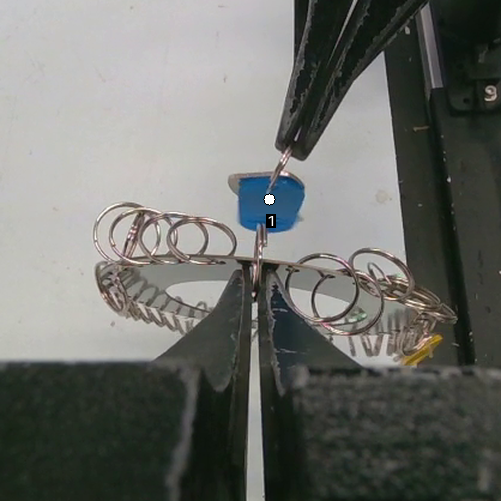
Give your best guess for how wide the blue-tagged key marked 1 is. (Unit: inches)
My estimate is 0.9 inches.
